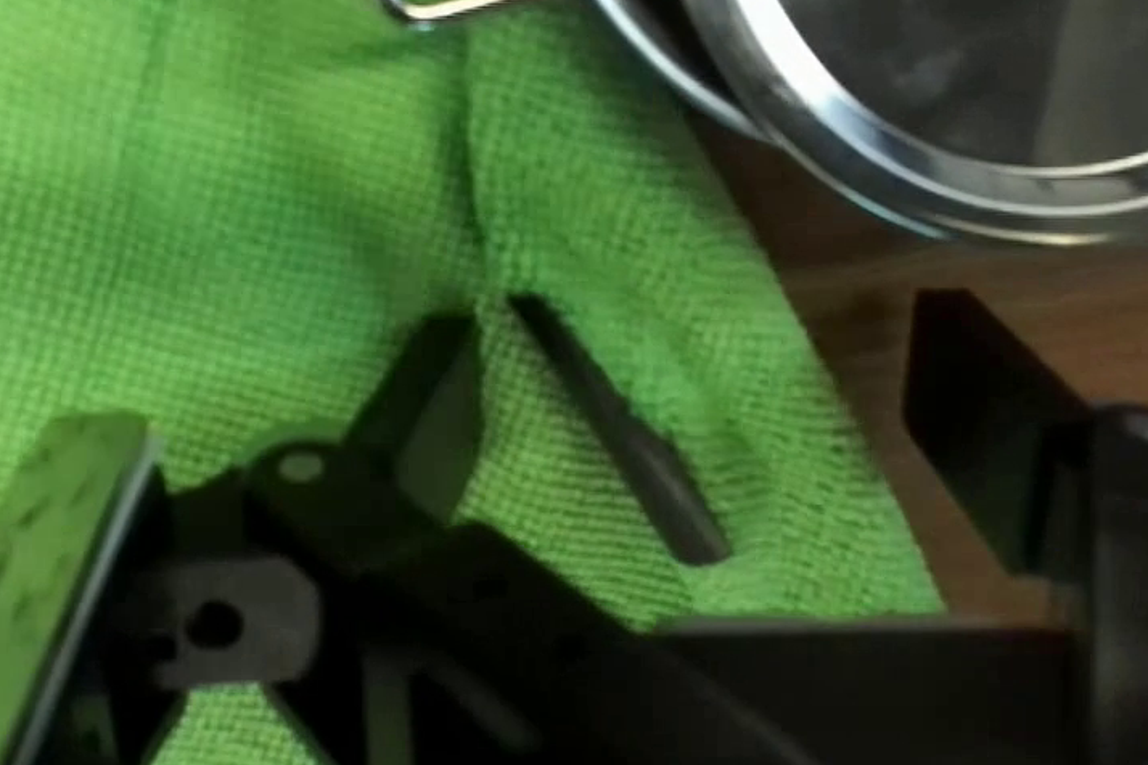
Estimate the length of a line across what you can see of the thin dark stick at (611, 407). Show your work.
Physical span ≈ 4.2 cm
Opposite edges: (536, 294), (715, 563)
Span in the image = √((715 - 536)² + (563 - 294)²) = 323 px
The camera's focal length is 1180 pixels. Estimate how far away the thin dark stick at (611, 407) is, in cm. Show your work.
Distance = focal length · physical span / span in the image = 1180 · 4.2 / 323 = 15.3 cm
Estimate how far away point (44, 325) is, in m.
0.141
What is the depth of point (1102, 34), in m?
0.134
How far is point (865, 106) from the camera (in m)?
0.132
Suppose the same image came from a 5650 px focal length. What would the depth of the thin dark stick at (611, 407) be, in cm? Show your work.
Distance = focal length · physical span / span in the image = 5650 · 4.2 / 323 = 73.5 cm
